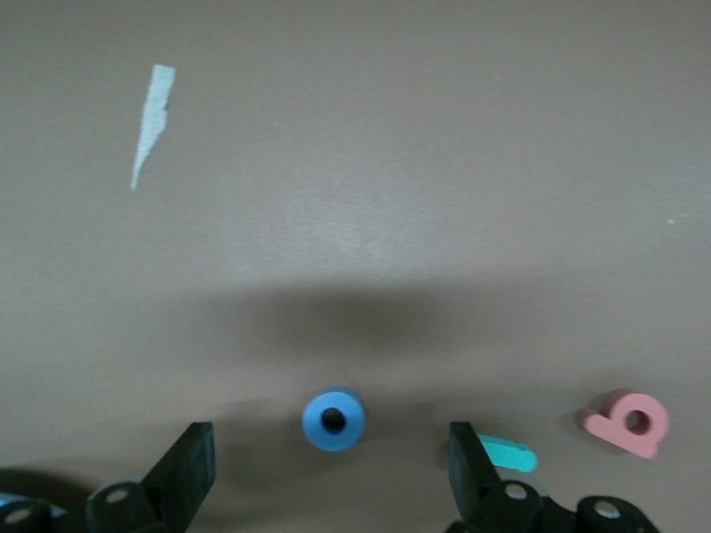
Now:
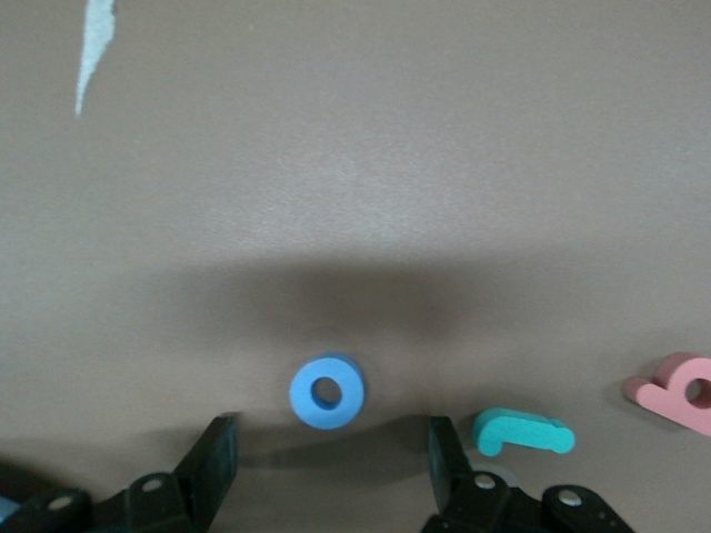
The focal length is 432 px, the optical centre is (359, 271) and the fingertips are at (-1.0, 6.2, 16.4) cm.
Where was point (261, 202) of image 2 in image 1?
[278, 247]
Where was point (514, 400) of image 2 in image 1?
[488, 426]
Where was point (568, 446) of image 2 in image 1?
[531, 466]
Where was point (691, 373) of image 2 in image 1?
[630, 406]
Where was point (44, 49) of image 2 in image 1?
[109, 137]
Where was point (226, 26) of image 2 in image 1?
[256, 121]
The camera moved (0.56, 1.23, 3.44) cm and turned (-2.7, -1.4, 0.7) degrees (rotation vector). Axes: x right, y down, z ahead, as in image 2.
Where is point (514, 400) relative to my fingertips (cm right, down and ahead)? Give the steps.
In image 1: (488, 426)
Lens distortion: small
With the camera's turn undone = (488, 426) rotated by (2.7, 1.4, -0.7) degrees = (499, 403)
Shift in x = 499 - 514 = -15 px
Pixels from centre = 499 - 359 = 140 px
Depth = (focal length * move right - pixels from centre * move ahead) / shift = (432 * 0.56 - 140 * 3.44) / (-15) = (241.92 - 481.6) / (-15) = -239.68 / (-15) = 16.0 cm
Right of the camera = (x - centre x) * depth / focal length = (514 - 359) * 16.0 / 432 = 5.7 cm
Down from the camera = (y - centre y) * depth / focal length = (400 - 271) * 16.0 / 432 = 4.8 cm
Offset = (right, down, depth) - fingertips = (5.7, 4.8, 16.0) - (-1.0, 6.2, 16.4) = (6.7, -1.4, -0.4) cm
Would the fingertips close on that exact spot? no
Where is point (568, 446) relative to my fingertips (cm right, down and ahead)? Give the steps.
In image 1: (531, 466)
Lens distortion: small
With the camera's turn undone = (531, 466) rotated by (2.7, 1.4, -0.7) degrees = (542, 442)
Shift in x = 542 - 568 = -26 px
Pixels from centre = 542 - 359 = 183 px
Depth = (focal length * move right - pixels from centre * move ahead) / shift = (432 * 0.56 - 183 * 3.44) / (-26) = (241.92 - 629.52) / (-26) = -387.6 / (-26) = 14.9 cm
Right of the camera = (x - centre x) * depth / focal length = (568 - 359) * 14.9 / 432 = 7.2 cm
Down from the camera = (y - centre y) * depth / focal length = (446 - 271) * 14.9 / 432 = 6.0 cm
Offset = (right, down, depth) - fingertips = (7.2, 6.0, 14.9) - (-1.0, 6.2, 16.4) = (8.2, -0.2, -1.5) cm
Would the fingertips close on that exact spot? no
